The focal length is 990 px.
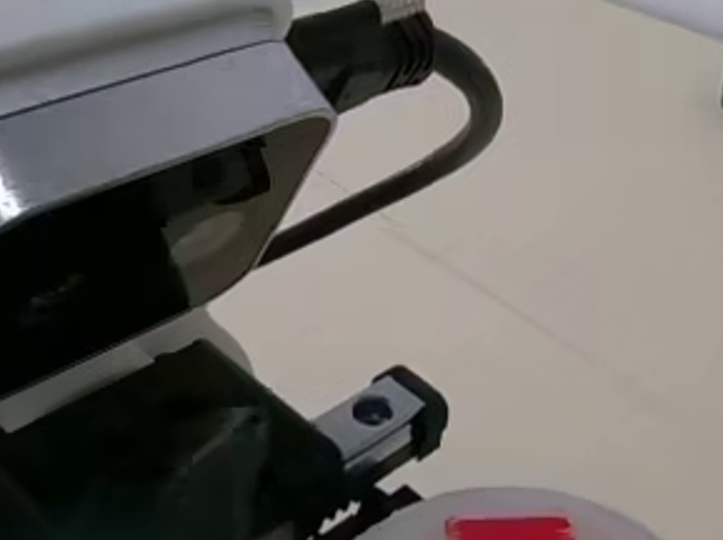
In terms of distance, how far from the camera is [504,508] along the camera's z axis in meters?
0.096

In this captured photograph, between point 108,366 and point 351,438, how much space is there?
0.038 metres

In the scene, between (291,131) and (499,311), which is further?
(499,311)

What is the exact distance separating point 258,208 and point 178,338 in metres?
0.046

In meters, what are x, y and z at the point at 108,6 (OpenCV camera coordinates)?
(-0.023, -0.024, 0.093)

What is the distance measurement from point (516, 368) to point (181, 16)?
0.311 metres

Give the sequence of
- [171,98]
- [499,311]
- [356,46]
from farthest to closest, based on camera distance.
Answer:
1. [499,311]
2. [356,46]
3. [171,98]

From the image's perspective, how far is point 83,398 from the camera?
0.142 meters

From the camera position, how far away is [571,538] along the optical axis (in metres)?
0.092

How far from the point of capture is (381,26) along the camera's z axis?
13.5cm

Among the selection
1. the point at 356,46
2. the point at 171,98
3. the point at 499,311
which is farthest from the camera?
the point at 499,311

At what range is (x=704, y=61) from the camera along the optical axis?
68.1 cm

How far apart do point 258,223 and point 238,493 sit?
0.117ft

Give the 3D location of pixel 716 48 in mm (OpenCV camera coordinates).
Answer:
(253, -157, 700)

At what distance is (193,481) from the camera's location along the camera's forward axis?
0.274ft

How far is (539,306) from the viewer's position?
428mm

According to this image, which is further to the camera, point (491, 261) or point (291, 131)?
point (491, 261)

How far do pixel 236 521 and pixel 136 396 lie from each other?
0.053 metres

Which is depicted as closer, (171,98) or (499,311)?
(171,98)

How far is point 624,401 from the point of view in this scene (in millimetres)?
371

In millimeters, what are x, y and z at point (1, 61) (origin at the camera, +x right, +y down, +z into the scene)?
(-31, -18, 88)

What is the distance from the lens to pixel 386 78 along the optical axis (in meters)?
0.143
